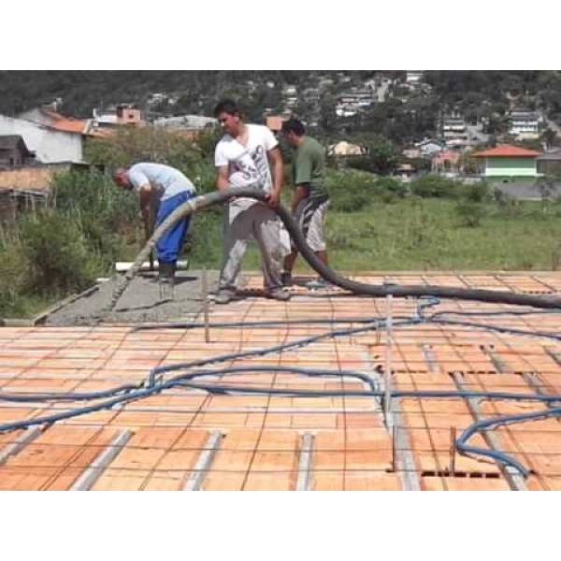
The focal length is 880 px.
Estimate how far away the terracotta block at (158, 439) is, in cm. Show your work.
Edges: (132, 437), (180, 437)
Physical size ≈ 14.4 cm
Size in pixels = 180 - 132 = 48 px
Depth = focal length * physical size / size in pixels = 880 * 14.4 / 48 = 264.0 cm
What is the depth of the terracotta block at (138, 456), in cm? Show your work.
Edges: (111, 465), (164, 450)
Physical size ≈ 15.4 cm
Size in pixels = sqrt((164 - 111)^2 + (465 - 450)^2) = 55 px
Depth = focal length * physical size / size in pixels = 880 * 15.4 / 55 = 246.4 cm
